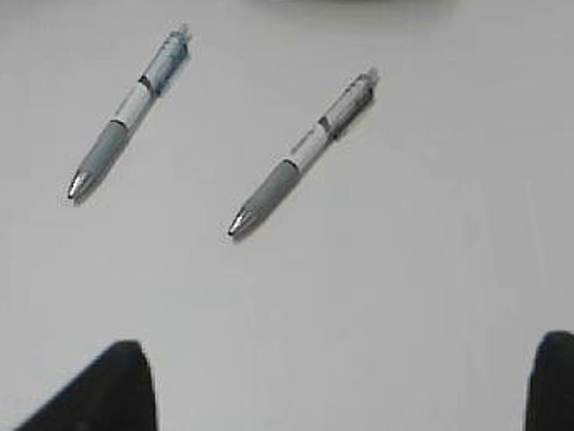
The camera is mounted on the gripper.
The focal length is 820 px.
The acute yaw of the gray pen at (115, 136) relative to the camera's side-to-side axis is 69°.
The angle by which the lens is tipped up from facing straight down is 39°.
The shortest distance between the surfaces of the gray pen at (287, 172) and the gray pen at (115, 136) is 79mm.
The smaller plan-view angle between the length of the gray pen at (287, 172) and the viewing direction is 39°.
